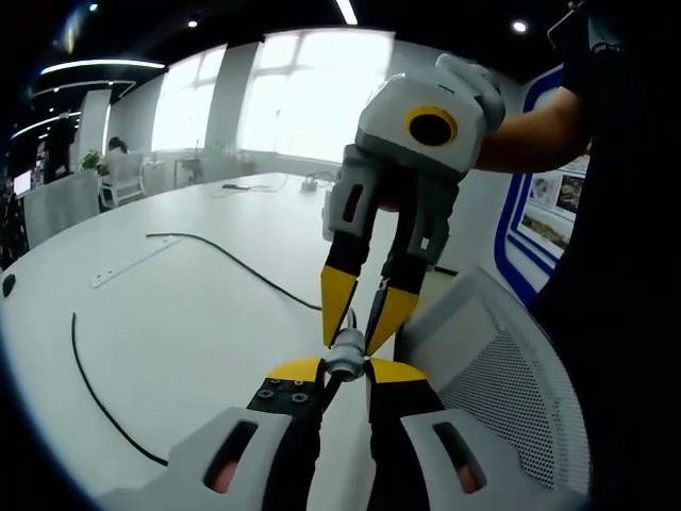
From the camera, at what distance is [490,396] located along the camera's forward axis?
0.180 meters

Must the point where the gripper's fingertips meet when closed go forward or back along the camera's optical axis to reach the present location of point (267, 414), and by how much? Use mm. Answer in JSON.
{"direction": "back", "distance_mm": 58}

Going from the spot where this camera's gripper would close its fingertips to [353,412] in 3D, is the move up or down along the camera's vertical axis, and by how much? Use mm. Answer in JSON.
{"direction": "down", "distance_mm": 125}

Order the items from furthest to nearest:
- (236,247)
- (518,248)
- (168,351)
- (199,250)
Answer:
(518,248)
(236,247)
(199,250)
(168,351)

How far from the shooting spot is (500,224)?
176.5cm

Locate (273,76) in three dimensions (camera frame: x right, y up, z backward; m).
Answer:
(-0.907, 2.335, -2.080)

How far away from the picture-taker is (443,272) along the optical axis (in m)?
2.498

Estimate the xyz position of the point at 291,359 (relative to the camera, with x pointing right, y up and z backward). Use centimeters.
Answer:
(-7.4, -13.8, -28.2)

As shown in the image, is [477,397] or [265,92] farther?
[265,92]

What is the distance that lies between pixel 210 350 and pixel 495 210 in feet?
8.155

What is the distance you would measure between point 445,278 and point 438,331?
229.0 centimetres

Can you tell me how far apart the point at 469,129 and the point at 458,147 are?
0.59 inches

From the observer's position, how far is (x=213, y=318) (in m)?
0.306

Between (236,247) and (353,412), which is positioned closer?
(353,412)

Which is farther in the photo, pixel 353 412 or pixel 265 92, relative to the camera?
pixel 265 92

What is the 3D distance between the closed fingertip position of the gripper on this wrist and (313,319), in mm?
260

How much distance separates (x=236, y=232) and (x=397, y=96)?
629 mm

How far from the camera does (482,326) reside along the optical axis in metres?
0.254

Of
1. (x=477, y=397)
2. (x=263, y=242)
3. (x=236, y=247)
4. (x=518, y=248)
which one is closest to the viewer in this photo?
(x=477, y=397)

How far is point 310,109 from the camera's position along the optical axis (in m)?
2.176

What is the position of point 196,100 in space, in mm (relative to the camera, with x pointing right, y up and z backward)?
(-2397, 2550, -2364)

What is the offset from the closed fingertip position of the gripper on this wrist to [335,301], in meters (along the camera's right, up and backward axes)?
(-0.009, 0.033, -0.017)

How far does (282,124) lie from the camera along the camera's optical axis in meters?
2.323

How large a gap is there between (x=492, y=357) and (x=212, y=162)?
1.927 m

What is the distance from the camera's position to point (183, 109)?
2.456 metres

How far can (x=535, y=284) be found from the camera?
124.8 centimetres

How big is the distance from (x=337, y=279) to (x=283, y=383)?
0.069 metres
